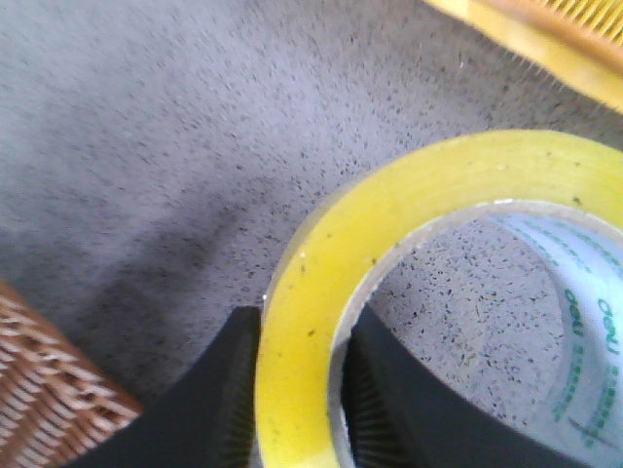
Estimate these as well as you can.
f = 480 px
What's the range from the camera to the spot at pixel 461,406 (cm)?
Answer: 7.0 centimeters.
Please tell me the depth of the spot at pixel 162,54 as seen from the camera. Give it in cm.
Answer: 29.9 centimeters.
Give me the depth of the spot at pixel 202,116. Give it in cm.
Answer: 28.8 centimeters.
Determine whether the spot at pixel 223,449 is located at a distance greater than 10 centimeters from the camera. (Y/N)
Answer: N.
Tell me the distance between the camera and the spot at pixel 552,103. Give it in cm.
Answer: 26.2 centimeters.
